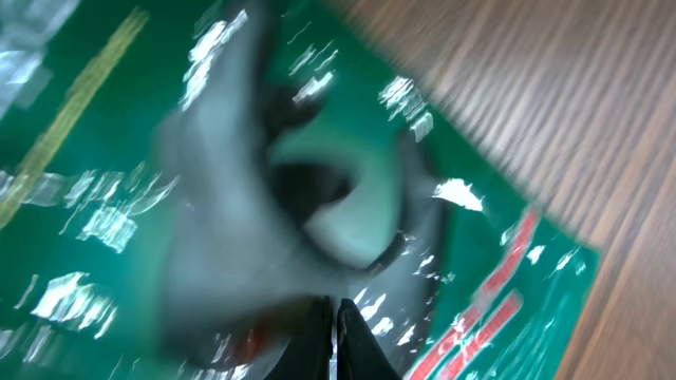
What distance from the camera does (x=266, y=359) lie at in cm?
11.2

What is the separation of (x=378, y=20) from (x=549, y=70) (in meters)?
0.08

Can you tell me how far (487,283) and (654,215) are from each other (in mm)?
111

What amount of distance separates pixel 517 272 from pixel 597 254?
0.05 m

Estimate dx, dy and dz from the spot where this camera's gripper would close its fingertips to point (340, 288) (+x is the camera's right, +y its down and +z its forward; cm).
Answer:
(0.2, 0.0, 2.4)

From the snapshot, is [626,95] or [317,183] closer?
[317,183]

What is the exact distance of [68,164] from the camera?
0.327ft

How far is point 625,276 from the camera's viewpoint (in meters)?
0.17

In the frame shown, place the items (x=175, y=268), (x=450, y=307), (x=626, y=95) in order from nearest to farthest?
(x=175, y=268), (x=450, y=307), (x=626, y=95)

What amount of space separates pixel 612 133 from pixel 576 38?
0.05m

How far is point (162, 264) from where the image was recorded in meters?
0.11

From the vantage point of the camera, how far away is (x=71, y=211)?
10.0 centimetres

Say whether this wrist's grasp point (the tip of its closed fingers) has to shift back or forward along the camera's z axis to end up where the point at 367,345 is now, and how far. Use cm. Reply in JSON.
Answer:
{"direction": "back", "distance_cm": 2.8}

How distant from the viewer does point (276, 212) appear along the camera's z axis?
0.11 m

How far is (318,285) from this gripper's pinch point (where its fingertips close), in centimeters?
2.2

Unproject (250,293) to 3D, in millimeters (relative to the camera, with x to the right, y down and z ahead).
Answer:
(-27, 34, 112)

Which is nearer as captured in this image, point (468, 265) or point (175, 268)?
point (175, 268)

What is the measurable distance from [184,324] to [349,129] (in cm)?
8.3

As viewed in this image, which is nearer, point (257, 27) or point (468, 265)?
point (257, 27)

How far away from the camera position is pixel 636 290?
0.17m

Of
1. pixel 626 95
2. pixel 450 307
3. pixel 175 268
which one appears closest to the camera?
pixel 175 268

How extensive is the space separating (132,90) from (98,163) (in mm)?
24

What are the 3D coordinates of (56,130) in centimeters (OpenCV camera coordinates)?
(-8.1, -1.7, 9.8)

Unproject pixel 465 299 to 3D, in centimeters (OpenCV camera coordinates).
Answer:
(5.1, 4.3, 13.4)

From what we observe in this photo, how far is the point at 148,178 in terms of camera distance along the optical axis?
105 mm

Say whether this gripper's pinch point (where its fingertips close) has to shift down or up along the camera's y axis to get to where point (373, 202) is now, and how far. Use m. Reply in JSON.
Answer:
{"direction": "up", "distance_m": 0.030}

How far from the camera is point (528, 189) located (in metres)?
0.14
